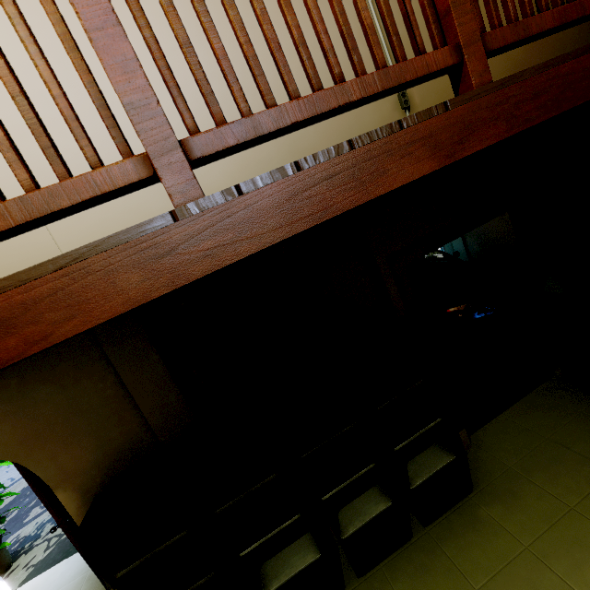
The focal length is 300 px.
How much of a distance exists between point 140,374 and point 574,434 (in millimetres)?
3951

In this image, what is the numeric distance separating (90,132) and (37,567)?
19.8ft

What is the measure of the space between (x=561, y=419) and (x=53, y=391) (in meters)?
4.56

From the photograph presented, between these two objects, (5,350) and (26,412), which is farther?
(26,412)

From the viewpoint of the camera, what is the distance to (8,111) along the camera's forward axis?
191cm

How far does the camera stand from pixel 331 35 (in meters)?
2.42

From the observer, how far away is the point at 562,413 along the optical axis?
3.07 m

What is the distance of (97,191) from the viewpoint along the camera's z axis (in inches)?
31.8

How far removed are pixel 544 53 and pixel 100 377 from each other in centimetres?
510

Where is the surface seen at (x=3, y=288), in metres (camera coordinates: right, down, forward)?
(-0.75, -0.02, 0.76)

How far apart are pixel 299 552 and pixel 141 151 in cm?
336

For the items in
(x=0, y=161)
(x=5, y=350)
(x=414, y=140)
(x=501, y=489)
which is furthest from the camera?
(x=501, y=489)

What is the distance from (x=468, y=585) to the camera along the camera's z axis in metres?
2.15

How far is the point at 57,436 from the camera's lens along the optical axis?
2121mm

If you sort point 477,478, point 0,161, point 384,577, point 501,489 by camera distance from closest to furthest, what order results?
point 0,161 → point 384,577 → point 501,489 → point 477,478

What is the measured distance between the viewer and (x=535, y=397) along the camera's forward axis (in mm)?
3383

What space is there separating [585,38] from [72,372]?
5.83 meters

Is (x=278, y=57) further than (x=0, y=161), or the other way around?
(x=0, y=161)

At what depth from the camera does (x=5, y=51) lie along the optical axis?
1881 millimetres

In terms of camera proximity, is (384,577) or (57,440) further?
(384,577)

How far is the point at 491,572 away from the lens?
7.09 ft

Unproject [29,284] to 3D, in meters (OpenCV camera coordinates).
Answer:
(-0.69, -0.03, 0.77)

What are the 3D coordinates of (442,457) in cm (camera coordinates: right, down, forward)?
(133, 147, 266)
